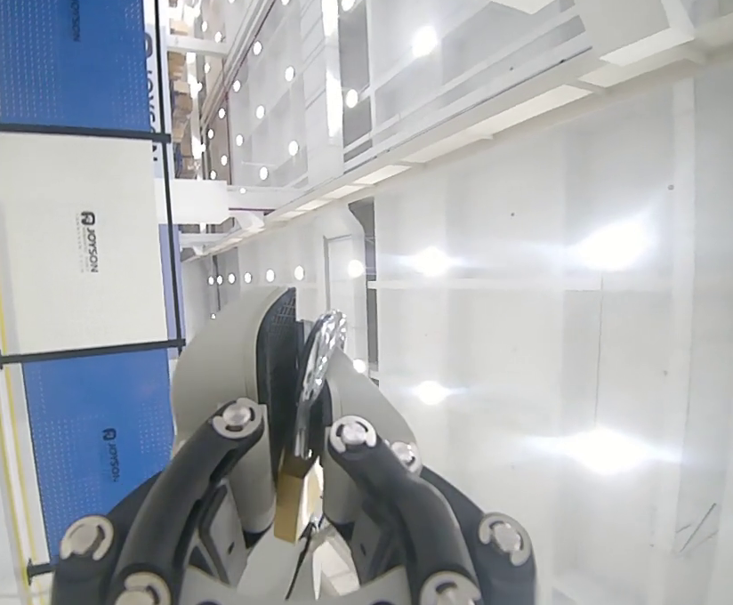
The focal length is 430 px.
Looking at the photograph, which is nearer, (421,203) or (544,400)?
(544,400)

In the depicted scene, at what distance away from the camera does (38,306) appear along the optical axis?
247.4 cm

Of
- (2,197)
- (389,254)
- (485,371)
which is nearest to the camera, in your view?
(2,197)

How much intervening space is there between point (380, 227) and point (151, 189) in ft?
21.841

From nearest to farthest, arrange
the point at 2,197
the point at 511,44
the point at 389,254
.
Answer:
the point at 2,197 → the point at 511,44 → the point at 389,254

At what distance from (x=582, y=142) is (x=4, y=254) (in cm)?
637.6

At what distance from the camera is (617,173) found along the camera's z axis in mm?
5543

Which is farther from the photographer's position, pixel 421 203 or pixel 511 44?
pixel 421 203

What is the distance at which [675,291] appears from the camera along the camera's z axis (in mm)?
5054

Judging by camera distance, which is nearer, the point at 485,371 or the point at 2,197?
the point at 2,197

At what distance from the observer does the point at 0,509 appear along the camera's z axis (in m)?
2.331

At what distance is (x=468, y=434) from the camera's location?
7.691m

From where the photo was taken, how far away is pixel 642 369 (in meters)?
5.413

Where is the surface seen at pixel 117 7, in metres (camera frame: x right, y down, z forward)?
(-1.520, -1.833, 2.453)

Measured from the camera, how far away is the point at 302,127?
32.517 feet

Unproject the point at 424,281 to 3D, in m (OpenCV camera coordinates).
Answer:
(1.086, -0.388, 8.324)

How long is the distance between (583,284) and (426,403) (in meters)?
3.673

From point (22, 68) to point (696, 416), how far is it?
6731 mm

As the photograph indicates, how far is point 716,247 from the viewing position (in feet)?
15.317

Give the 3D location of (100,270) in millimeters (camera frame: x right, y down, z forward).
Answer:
(-1762, -226, 2619)

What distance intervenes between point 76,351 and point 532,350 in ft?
19.840

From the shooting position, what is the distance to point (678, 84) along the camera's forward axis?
15.923 feet

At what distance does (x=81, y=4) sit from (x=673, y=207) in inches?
227.39
